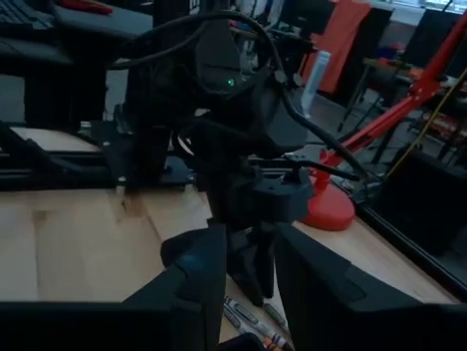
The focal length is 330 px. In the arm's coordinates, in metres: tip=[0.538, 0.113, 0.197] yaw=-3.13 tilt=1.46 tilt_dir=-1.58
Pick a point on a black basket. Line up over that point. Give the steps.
Black basket: at (246, 340)
Spot straight below the gripper: below the image
Gap right in the image ≈ 0.048 m
Gap up in the image ≈ 0.077 m
Image right, in the arm's axes = (cos(yaw), sin(yaw)) = (cos(-3.13), sin(-3.13)) = (-1.000, -0.012)
Image up, in the arm's axes = (-sin(yaw), cos(yaw)) = (0.012, -1.000)
Move = gap right × image right + gap up × image up = 0.048 × (-1.000, -0.012) + 0.077 × (0.012, -1.000) = (-0.047, -0.078) m
Goal = tip + move = (0.538, 0.113) + (-0.047, -0.078) = (0.491, 0.035) m
Length of the move = √((-0.047)² + (-0.078)²) = 0.091 m
Lined up before the move (within 0.02 m)? 0.091 ≥ 0.02, so no
